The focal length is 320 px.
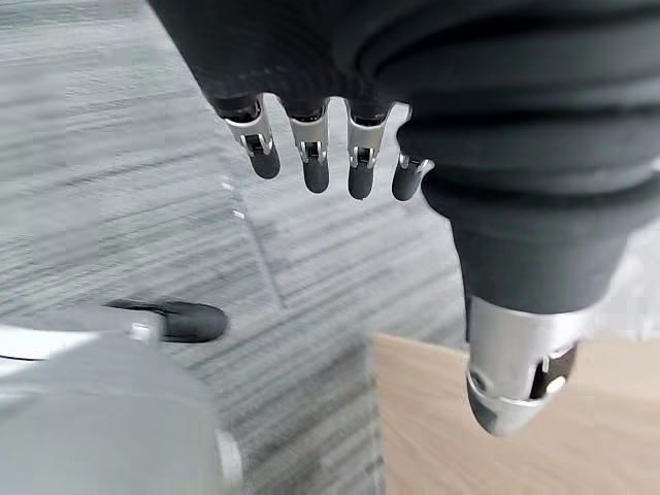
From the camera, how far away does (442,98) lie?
5.4cm

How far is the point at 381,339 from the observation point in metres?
0.599

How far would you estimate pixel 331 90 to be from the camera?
0.255 ft

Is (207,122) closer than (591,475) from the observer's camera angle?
No

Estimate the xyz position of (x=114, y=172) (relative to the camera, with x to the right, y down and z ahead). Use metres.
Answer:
(-0.340, -0.144, 0.499)

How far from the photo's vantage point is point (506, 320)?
69mm

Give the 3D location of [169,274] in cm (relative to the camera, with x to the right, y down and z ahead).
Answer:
(-26.6, 1.4, 51.8)

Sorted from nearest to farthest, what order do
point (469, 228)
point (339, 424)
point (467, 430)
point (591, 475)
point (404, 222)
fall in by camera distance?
point (469, 228) < point (591, 475) < point (467, 430) < point (339, 424) < point (404, 222)

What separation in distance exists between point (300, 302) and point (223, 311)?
0.454 feet

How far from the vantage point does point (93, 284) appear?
1.558 ft

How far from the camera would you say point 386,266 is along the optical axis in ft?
2.297

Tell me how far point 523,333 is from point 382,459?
0.676m

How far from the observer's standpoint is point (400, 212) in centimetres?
73.1

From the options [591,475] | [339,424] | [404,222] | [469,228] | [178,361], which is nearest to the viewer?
[469,228]

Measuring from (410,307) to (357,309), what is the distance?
0.137 m

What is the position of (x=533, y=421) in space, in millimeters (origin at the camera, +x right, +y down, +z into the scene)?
(210, 165, 345)

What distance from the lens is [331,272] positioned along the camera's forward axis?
64.1 centimetres

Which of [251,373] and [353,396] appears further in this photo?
[353,396]

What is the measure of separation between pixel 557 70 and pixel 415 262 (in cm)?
71.0

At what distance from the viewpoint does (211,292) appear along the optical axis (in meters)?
0.543

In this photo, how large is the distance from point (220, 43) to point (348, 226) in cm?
60.2

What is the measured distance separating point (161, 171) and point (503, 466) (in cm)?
63.7

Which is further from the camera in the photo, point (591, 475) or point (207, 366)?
point (207, 366)
